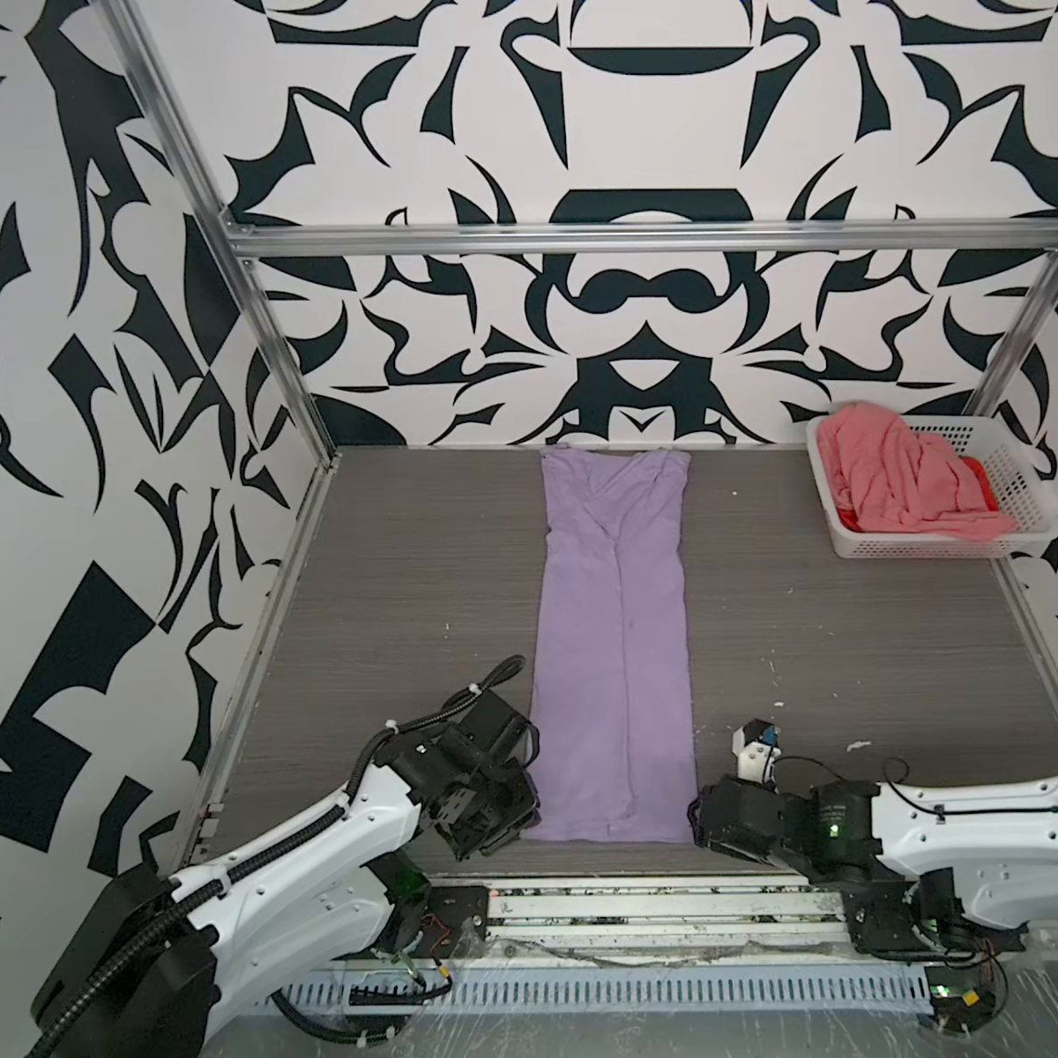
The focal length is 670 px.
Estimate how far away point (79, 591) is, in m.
0.71
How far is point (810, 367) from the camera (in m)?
1.16
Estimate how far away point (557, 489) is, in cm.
115.9
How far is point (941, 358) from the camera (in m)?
1.14
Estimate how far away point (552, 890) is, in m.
0.79
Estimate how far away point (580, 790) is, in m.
0.84
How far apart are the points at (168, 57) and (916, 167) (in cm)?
94.5
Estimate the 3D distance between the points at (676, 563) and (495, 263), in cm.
53.6
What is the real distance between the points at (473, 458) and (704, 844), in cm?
77.4
